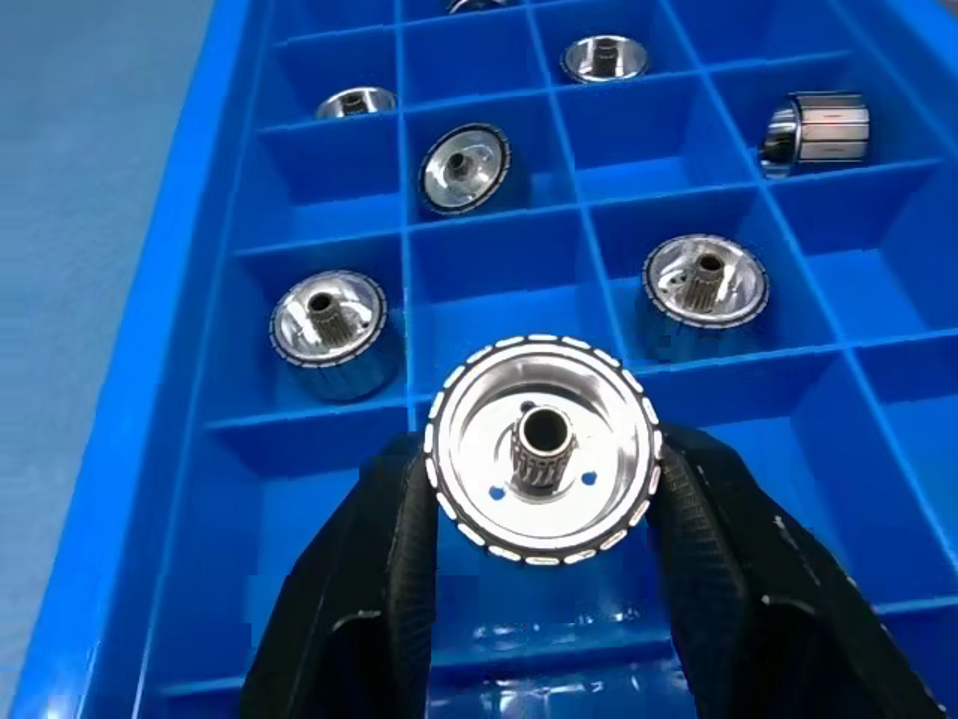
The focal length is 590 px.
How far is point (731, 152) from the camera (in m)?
0.183
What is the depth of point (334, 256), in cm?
17.8
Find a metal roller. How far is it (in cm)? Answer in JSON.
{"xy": [544, 438], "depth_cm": 9.6}
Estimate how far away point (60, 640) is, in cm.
9.4
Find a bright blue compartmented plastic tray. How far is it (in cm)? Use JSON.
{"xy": [217, 465], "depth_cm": 14.1}
